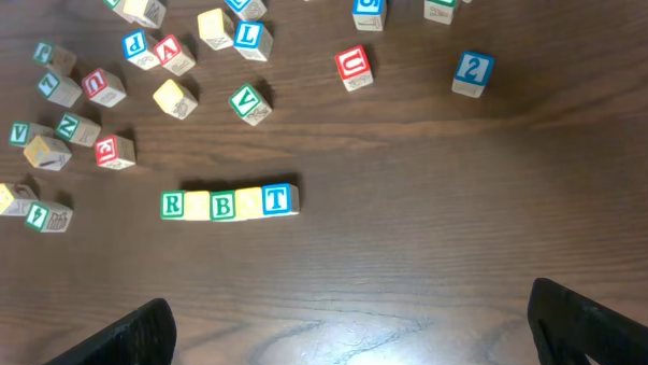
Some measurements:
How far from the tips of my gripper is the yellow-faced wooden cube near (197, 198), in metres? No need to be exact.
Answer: 0.32 m
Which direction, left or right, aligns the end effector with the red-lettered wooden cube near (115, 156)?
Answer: Left
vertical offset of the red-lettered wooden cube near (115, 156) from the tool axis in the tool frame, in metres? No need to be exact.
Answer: Down by 0.06 m
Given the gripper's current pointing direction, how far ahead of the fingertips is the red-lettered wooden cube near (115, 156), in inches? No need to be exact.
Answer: 12 in
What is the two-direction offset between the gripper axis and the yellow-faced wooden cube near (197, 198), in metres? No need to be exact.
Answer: Left by 0.16 m / down by 0.09 m
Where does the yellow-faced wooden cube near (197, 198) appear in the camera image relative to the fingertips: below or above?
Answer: Above
